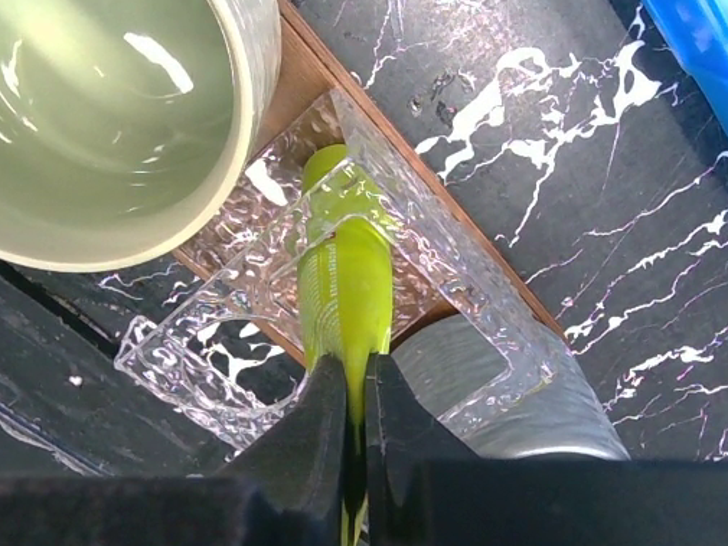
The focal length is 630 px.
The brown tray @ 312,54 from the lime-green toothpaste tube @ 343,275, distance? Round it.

4 inches

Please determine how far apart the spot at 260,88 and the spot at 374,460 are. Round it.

4 inches

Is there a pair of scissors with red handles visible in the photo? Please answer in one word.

No

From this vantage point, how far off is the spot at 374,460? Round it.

3 inches

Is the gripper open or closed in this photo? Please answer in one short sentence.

The gripper is closed around a lime-green object.

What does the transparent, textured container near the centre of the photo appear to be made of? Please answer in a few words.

Clear plastic

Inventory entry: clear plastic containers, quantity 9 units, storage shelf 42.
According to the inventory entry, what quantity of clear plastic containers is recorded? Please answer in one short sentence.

The recorded quantity is 9 units.

